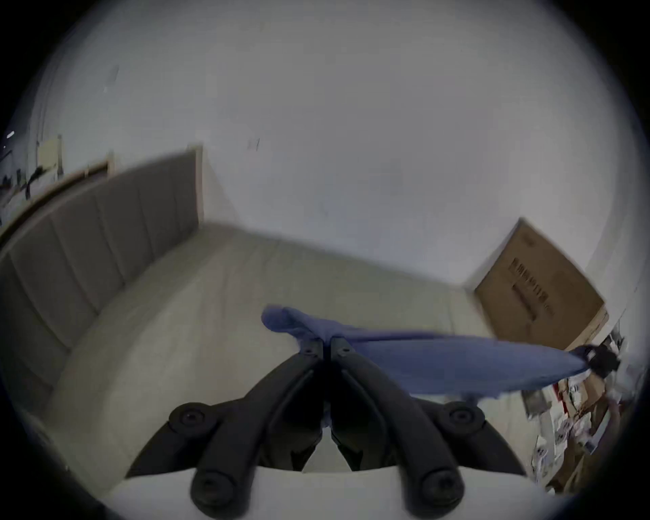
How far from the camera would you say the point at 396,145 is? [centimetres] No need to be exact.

57 centimetres

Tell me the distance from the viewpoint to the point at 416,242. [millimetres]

777 millimetres

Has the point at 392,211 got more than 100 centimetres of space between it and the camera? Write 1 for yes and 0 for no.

0

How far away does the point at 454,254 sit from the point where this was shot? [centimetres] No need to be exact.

78 centimetres

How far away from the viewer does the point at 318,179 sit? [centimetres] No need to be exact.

69 centimetres

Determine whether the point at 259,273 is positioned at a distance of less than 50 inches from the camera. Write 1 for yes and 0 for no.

1

